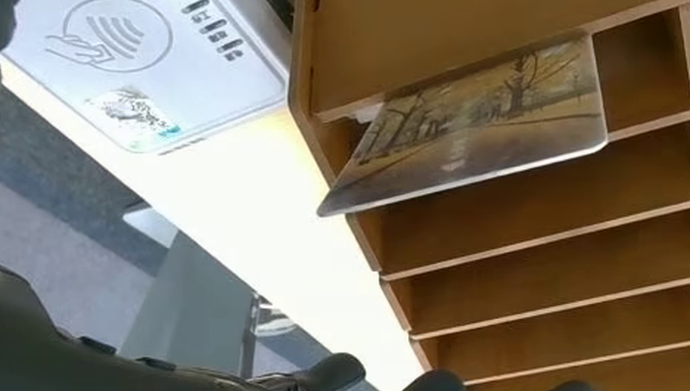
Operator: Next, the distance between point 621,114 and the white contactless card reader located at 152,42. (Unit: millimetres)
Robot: About 148 millimetres
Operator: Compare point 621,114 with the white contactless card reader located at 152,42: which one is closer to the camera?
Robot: Point 621,114
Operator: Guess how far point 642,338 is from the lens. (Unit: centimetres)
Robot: About 19.8 centimetres
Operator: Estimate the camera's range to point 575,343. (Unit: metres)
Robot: About 0.207 metres
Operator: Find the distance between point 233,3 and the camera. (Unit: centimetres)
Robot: About 20.7 centimetres
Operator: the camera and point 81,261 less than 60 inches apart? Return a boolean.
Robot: False
